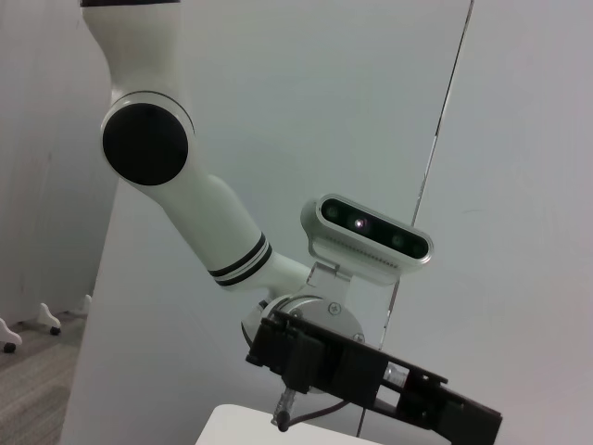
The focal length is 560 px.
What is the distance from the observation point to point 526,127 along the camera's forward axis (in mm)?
705

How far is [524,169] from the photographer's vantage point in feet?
2.329

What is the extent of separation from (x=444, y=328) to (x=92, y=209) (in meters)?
2.713

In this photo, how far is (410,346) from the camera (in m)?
0.742

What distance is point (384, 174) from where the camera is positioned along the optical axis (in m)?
0.725

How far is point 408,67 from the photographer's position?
711 millimetres

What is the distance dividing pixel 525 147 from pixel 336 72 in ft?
0.838

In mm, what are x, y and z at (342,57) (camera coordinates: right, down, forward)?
(50, -212, 717)

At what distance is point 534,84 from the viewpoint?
27.56 inches

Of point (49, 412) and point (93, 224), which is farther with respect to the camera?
point (93, 224)

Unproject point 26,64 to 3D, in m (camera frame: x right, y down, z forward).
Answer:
(-1.179, -0.681, 2.419)

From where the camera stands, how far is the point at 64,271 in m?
3.186

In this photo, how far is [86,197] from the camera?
9.993ft

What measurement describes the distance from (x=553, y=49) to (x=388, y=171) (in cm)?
24.7

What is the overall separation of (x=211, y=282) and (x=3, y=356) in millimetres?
2283

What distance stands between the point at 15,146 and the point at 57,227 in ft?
1.957

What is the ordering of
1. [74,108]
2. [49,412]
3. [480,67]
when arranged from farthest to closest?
[74,108] > [49,412] > [480,67]

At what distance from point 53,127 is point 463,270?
2486mm

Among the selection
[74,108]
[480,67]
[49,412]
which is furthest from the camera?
[74,108]

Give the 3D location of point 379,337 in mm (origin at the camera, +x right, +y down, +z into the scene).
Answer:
(102, 151, 746)

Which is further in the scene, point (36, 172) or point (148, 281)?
point (36, 172)

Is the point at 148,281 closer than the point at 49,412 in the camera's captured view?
Yes

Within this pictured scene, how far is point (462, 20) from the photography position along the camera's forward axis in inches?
27.62
